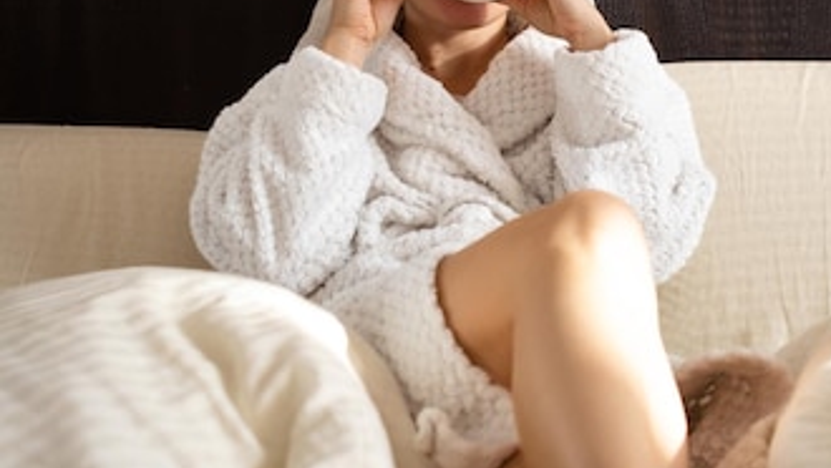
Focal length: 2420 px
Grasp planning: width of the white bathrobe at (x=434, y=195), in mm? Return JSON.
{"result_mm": 586}
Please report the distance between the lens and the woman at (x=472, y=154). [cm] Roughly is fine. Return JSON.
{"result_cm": 288}
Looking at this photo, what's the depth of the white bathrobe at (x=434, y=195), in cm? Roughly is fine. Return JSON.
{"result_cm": 284}
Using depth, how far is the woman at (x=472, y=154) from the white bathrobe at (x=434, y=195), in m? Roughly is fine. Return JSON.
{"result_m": 0.07}
